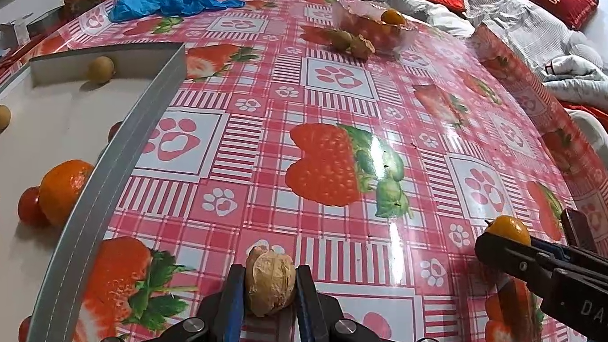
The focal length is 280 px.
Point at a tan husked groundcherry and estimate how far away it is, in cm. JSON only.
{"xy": [270, 285], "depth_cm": 10.4}
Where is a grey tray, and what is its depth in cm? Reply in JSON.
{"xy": [89, 206], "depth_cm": 11.4}
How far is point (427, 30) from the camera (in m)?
0.464
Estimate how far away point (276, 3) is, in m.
0.413
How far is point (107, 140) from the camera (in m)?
0.171
